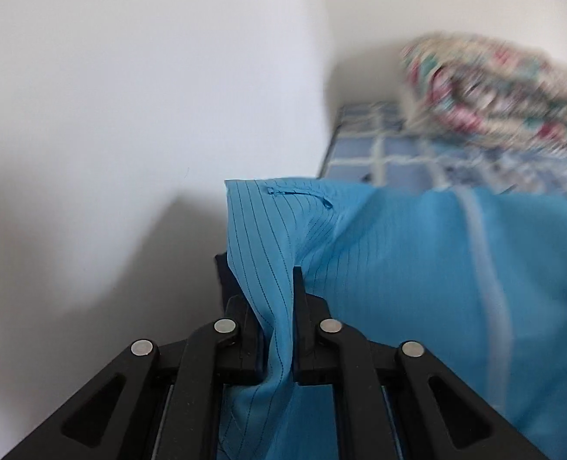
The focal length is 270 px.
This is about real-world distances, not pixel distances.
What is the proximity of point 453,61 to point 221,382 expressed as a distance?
0.75 metres

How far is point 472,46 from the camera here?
459 millimetres

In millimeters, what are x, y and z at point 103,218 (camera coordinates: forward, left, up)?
(141, 114, 5)

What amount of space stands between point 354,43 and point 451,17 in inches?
18.70

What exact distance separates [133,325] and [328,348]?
156 millimetres

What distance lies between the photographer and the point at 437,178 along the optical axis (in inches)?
20.97

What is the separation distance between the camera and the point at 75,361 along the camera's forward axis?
0.377ft

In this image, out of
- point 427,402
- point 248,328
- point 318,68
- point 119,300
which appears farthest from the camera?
point 318,68

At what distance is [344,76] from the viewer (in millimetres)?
1017

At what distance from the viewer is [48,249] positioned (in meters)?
0.10

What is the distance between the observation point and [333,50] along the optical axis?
0.92 meters

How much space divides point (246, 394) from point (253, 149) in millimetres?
307

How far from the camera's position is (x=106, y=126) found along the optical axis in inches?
5.26

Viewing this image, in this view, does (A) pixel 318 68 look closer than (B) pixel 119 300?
No

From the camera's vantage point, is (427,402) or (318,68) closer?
(427,402)

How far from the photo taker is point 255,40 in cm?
30.9

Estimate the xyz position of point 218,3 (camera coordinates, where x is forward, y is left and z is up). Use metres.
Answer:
(0.212, 0.072, 0.254)

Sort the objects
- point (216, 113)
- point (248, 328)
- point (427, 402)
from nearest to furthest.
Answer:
point (427, 402) → point (248, 328) → point (216, 113)

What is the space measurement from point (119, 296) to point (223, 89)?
0.749 feet

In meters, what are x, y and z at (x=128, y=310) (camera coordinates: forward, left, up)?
(0.162, 0.110, -0.061)

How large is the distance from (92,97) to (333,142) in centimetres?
75.6

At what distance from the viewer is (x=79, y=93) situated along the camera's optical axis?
107 millimetres
